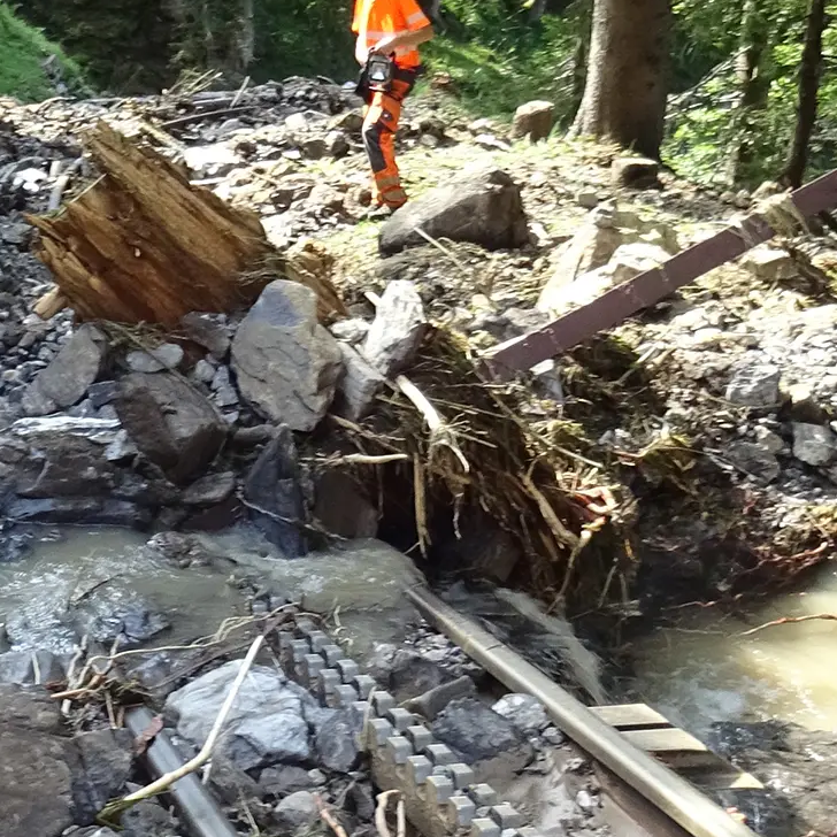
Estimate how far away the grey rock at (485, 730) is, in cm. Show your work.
Opposite edges: (448, 703), (508, 752)
Physical size ≈ 28.0 cm
Apparent size = √((508 − 448)² + (752 − 703)²) = 77 px
Focal length ≈ 1460 px
Distance = focal length × physical size / apparent size = 1460 × 28.0 / 77 = 530.9 cm
